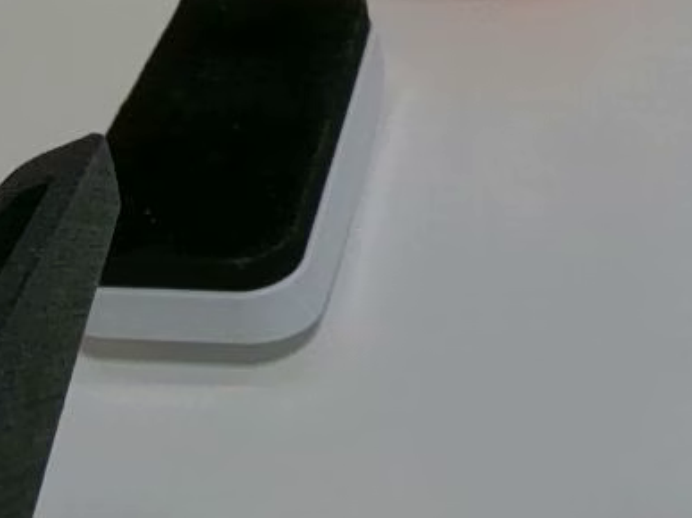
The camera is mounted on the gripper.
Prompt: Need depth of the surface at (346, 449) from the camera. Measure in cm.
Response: Maybe 24.2 centimetres.

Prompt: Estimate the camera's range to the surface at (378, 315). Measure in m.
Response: Depth: 0.272 metres.

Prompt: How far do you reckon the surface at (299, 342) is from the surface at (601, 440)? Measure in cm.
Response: I'd say 7.3 centimetres.

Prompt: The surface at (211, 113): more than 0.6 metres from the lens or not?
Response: no

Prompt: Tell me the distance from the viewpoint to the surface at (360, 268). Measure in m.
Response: That's 0.284 metres.

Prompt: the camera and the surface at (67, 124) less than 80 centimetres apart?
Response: yes

